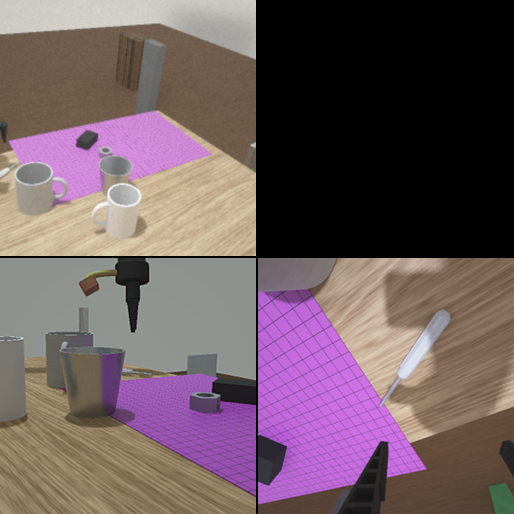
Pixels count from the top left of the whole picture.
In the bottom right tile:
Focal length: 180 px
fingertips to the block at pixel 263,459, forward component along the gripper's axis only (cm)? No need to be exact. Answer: 10 centimeters
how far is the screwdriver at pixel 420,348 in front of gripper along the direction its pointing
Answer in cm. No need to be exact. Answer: 8 centimeters
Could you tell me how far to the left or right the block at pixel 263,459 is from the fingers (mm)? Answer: Left: 219 millimeters
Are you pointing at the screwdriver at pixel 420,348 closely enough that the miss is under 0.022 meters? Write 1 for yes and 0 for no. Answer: 0
